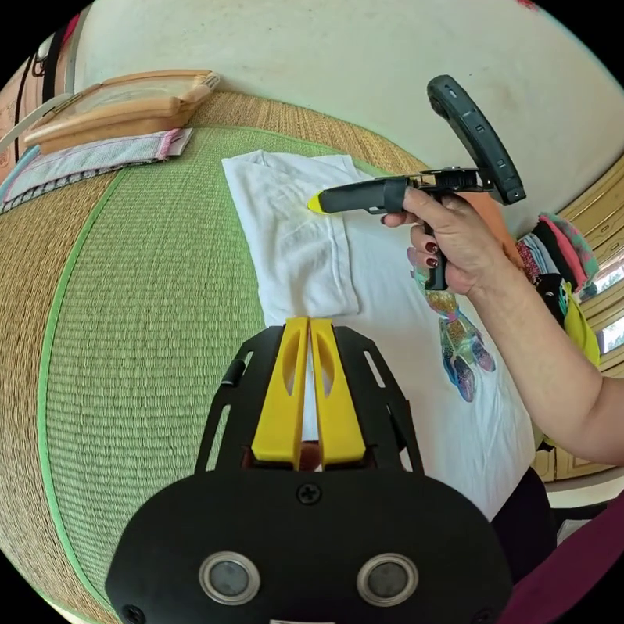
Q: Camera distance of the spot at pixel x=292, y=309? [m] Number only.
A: 0.212
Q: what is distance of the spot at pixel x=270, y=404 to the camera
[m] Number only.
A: 0.073
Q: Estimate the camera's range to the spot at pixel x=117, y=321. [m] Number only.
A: 0.149
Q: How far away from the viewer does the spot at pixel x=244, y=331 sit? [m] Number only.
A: 0.195
